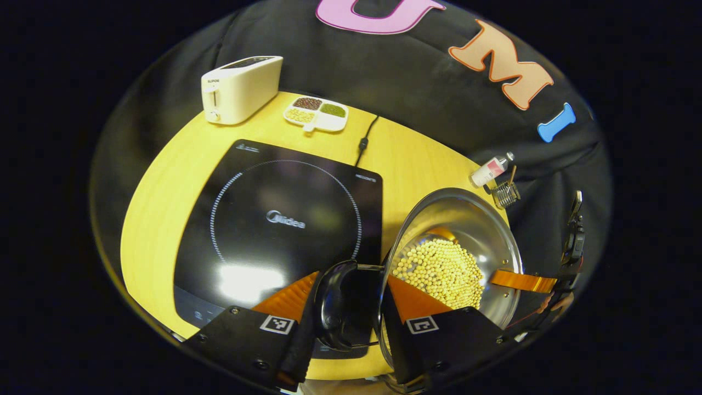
Question: Could you estimate how far the spot at pixel (x=409, y=323) is from the camera? Round it.
Answer: Close to 6 cm.

Question: In three-dimensional space, how far apart are the spot at pixel (x=409, y=323) and the black induction cooktop located at (x=274, y=219)? Round it.
Answer: Roughly 18 cm.

Question: Checking: how far is the cream toaster located at (x=241, y=88) from my camera right now? Round it.
Answer: Its depth is about 21 cm.

Question: Do you think the spot at pixel (x=312, y=74) or the steel pot located at (x=476, y=219) is closer to the camera?
Answer: The steel pot located at (x=476, y=219).

Question: farther from camera: the spot at pixel (x=324, y=112) or the black induction cooktop located at (x=274, y=219)?
Answer: The spot at pixel (x=324, y=112), I'd say.

Question: Judging from the image, how far is the cream toaster located at (x=241, y=88) from the spot at pixel (x=324, y=112)? Round it.
Answer: Best guess: 23 cm.

Question: I'd like to know the distance between the steel pot located at (x=476, y=219) and the spot at pixel (x=473, y=164). Round it.
Answer: Roughly 51 cm.

Question: Measure the spot at pixel (x=327, y=235) to the spot at pixel (x=312, y=74), straight line. Round it.
Answer: They're about 48 cm apart.

